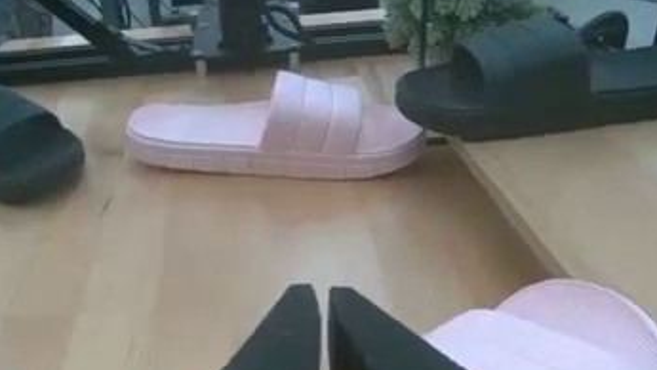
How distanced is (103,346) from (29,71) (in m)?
0.493

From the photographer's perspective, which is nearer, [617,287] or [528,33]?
[617,287]

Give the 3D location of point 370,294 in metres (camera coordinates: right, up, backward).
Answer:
(0.025, -0.068, -0.381)

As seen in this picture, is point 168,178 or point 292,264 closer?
point 292,264

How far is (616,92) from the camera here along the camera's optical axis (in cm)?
45.3

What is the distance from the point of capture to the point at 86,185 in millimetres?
501

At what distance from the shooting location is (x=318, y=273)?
1.314ft

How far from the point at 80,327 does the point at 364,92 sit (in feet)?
1.308

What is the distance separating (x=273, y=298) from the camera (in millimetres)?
379

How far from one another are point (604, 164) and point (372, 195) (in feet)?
0.521

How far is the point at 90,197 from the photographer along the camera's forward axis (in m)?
0.486

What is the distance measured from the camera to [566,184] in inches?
15.79

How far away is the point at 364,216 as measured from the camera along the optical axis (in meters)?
0.456

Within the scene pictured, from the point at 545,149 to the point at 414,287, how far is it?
0.461ft

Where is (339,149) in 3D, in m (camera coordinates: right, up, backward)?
(0.008, 0.027, -0.485)

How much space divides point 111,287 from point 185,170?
152 mm

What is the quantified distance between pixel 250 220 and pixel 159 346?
134 mm

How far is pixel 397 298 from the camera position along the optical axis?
37.8 cm

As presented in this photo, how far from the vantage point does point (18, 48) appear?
0.779m

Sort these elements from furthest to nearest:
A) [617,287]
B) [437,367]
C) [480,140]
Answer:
1. [480,140]
2. [617,287]
3. [437,367]

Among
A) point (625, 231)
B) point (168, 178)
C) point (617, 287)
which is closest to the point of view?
point (617, 287)

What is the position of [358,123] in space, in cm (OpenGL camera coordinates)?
(2.2, 4.8, -48.9)
